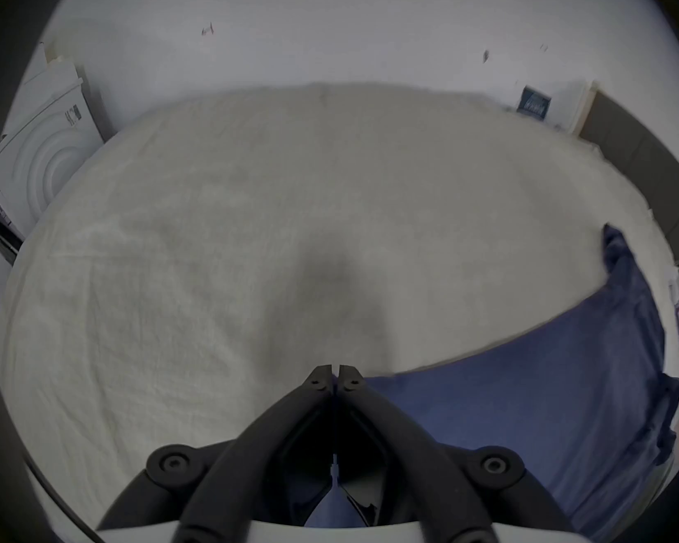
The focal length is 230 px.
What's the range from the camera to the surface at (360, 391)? I'd say 0.085 m.
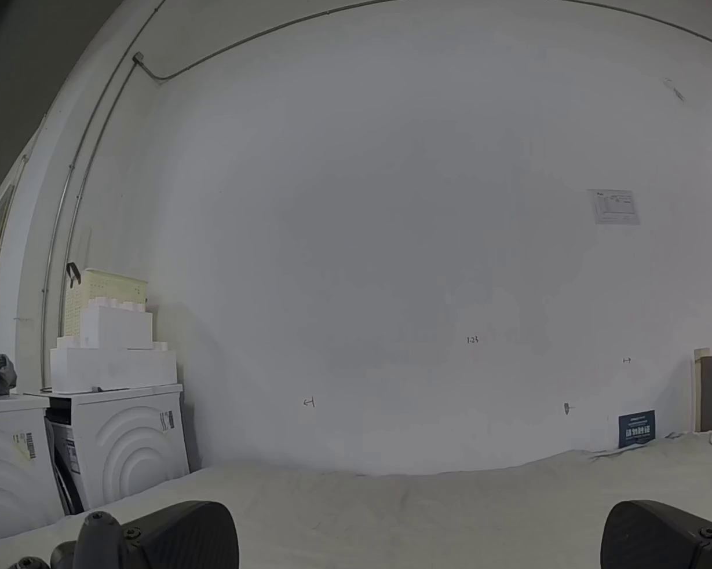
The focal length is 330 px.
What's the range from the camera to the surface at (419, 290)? I'd say 1.201 m.
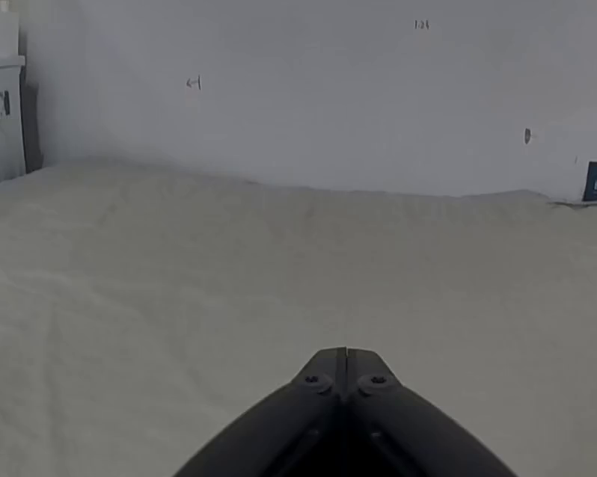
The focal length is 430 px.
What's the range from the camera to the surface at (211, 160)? I'd say 1.247 m.
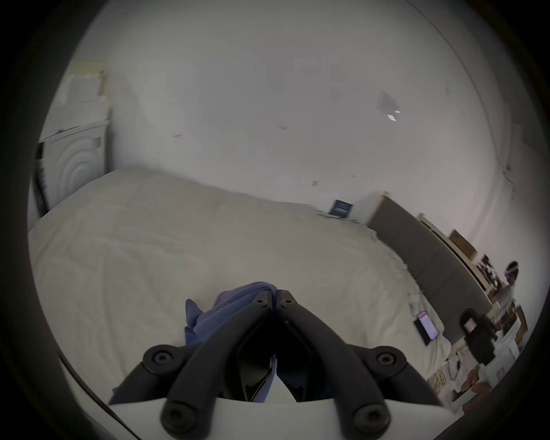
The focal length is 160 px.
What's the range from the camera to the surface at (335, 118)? I'd say 0.837 m.
